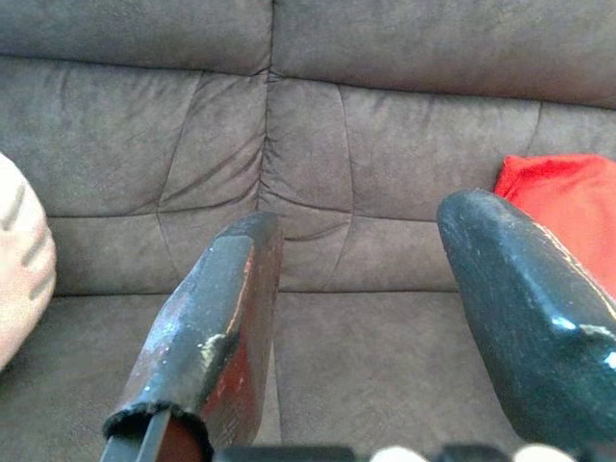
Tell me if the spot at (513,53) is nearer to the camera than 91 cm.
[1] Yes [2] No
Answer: 1
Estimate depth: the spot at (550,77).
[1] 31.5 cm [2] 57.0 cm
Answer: 2
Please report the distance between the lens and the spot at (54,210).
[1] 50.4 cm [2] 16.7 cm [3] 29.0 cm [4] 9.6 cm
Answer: 1
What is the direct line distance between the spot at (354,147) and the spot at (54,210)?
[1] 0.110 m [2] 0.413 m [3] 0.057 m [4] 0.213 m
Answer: 2
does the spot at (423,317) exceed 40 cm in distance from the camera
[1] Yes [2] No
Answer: 1
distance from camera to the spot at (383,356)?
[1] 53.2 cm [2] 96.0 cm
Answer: 1
